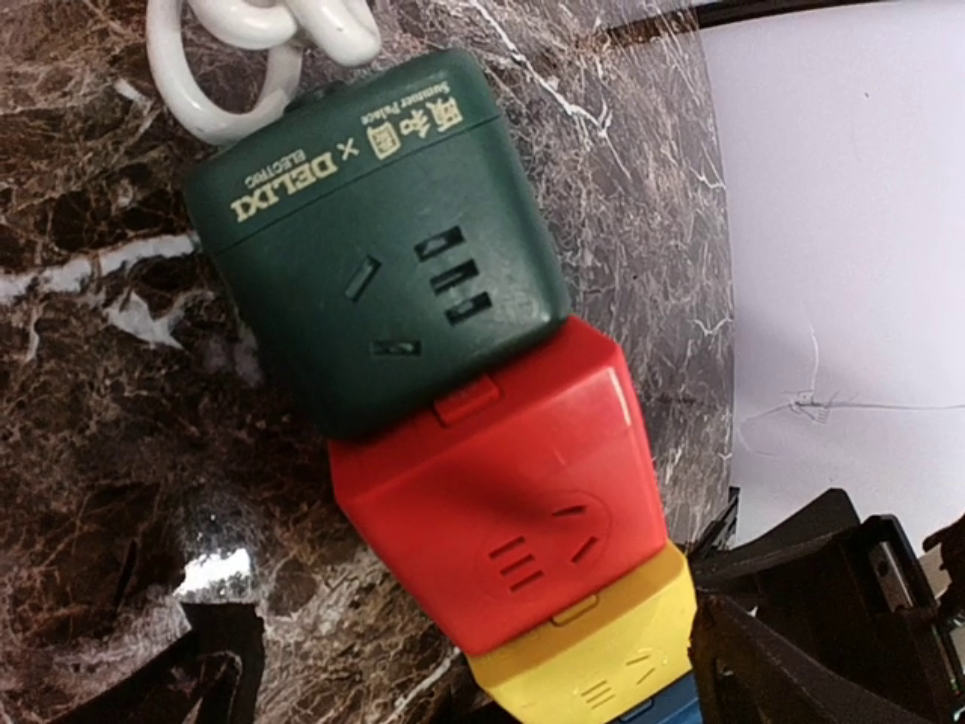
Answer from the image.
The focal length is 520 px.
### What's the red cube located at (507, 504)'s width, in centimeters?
5.6 centimeters

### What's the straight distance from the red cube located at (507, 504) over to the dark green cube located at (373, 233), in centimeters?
5.4 centimeters

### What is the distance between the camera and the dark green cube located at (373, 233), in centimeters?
8.0 centimeters

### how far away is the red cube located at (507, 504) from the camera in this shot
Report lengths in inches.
3.7 inches

